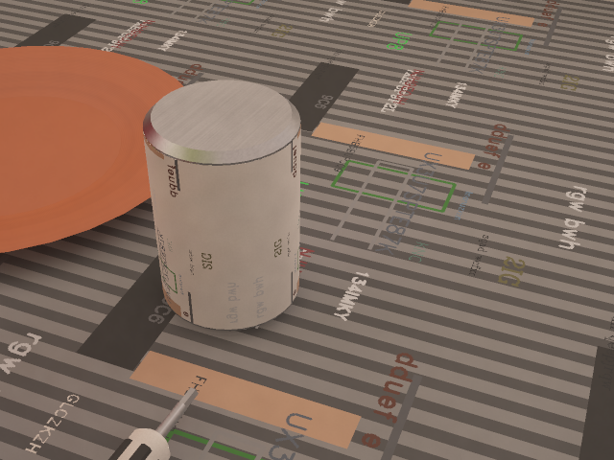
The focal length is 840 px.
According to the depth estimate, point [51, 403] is 15.5 inches from the camera.
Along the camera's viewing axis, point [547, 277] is 18.5 inches out.
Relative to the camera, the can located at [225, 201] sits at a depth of 14.9 inches.
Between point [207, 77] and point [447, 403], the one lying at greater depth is point [207, 77].
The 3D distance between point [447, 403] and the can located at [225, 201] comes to 5.6 inches.
